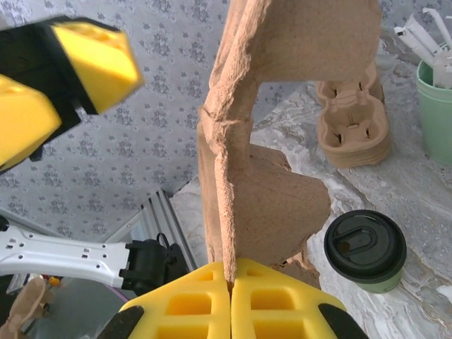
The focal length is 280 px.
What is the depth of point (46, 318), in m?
0.726
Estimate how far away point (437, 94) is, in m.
0.344
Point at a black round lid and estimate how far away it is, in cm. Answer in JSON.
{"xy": [364, 244], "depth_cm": 31.5}
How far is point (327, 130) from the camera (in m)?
0.470
